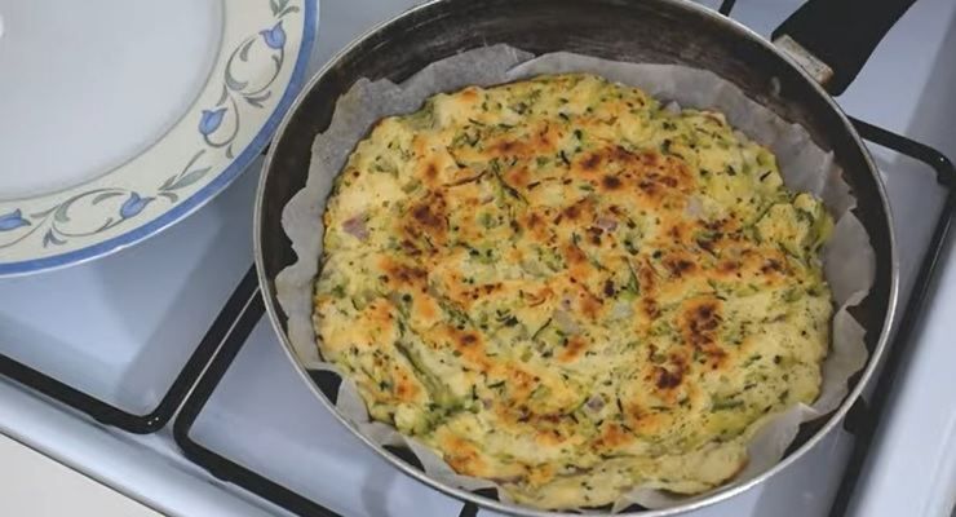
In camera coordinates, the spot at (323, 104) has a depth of 80 cm.
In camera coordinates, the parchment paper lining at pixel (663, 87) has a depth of 83 cm.
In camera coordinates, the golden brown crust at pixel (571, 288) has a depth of 78 cm.
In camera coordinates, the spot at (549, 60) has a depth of 83 cm.
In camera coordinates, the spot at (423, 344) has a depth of 76 cm.
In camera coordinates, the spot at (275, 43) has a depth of 83 cm.
